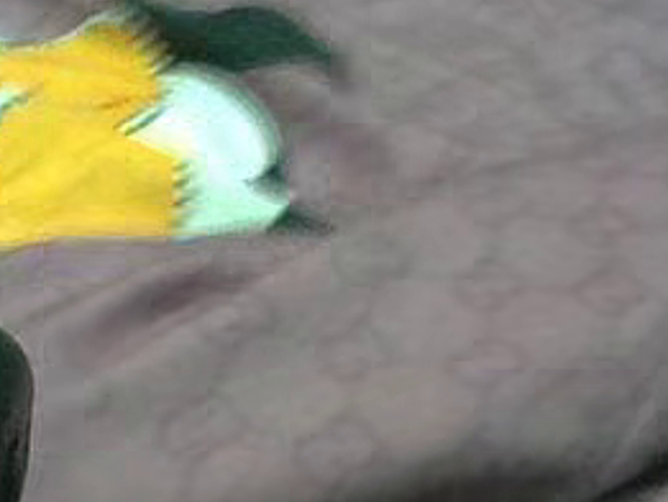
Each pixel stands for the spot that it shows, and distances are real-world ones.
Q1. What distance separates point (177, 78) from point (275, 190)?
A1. My estimate is 7.3 cm.

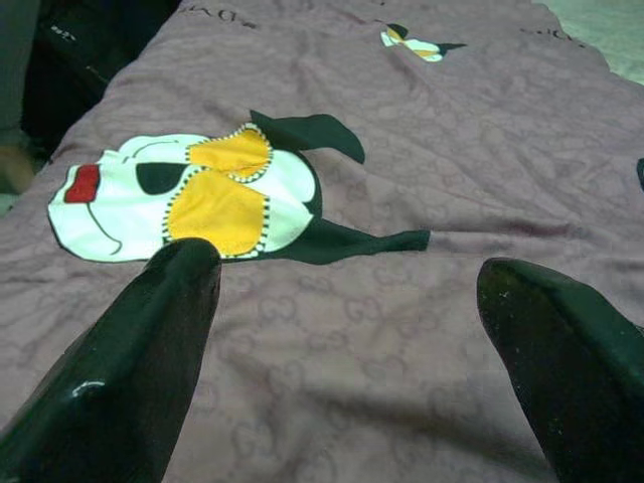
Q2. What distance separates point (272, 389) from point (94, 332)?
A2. My estimate is 9.9 cm.

